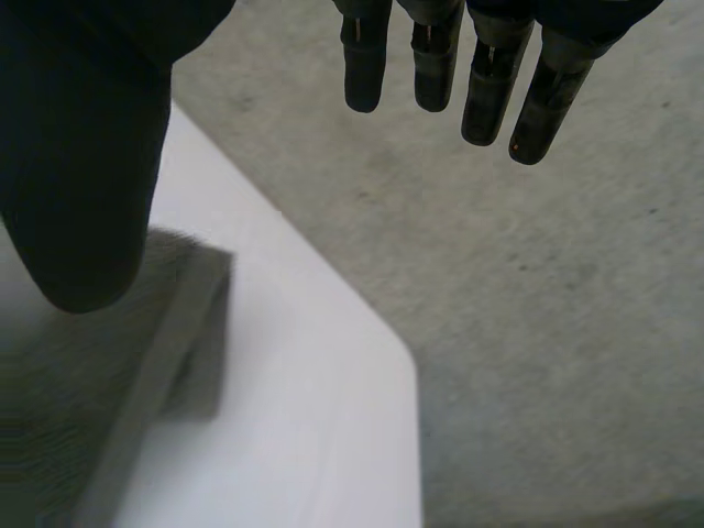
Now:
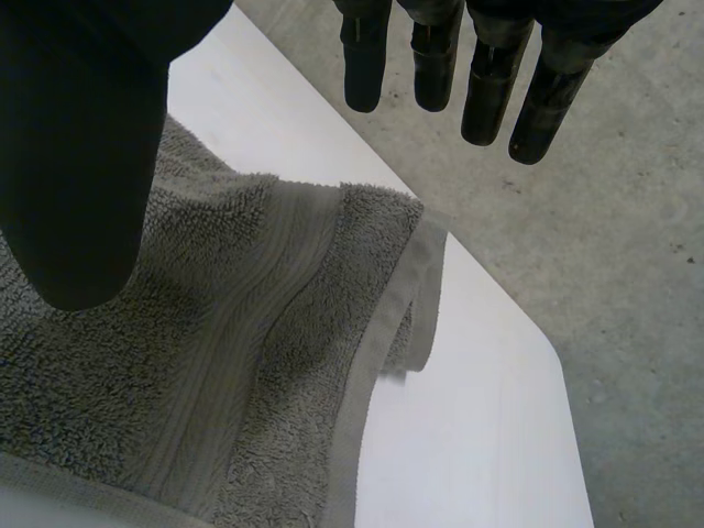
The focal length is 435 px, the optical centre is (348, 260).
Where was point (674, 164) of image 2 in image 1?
[507, 180]
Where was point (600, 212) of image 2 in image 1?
[446, 224]
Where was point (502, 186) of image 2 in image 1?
[357, 196]
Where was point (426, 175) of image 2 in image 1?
[282, 183]
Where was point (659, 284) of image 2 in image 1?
[499, 290]
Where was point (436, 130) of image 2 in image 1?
[290, 137]
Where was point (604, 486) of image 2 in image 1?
[459, 476]
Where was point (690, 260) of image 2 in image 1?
[522, 268]
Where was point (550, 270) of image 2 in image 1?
[405, 278]
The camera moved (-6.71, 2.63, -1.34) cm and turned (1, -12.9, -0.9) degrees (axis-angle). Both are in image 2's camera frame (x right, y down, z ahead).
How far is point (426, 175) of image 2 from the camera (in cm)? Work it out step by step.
In image 1: (282, 183)
Lens distortion: small
With the camera's turn undone = (282, 183) rotated by (-1, 12.9, 0.9) degrees = (382, 191)
Disparity in x = 382 - 426 = -44 px
Pixels from centre = 382 - 348 = 34 px
Depth = (focal length * move right - pixels from centre * move ahead) / disparity = (435 * (-6.71) - 34 * (-1.34)) / (-44) = (-2918.85 - (-45.56)) / (-44) = -2873.29 / (-44) = 65.3 cm
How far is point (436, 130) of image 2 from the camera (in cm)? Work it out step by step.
In image 1: (290, 137)
Lens distortion: small
With the camera's turn undone = (290, 137) rotated by (-1, 12.9, 0.9) degrees = (390, 146)
Disparity in x = 390 - 436 = -46 px
Pixels from centre = 390 - 348 = 42 px
Depth = (focal length * move right - pixels from centre * move ahead) / disparity = (435 * (-6.71) - 42 * (-1.34)) / (-46) = (-2918.85 - (-56.28)) / (-46) = -2862.57 / (-46) = 62.2 cm
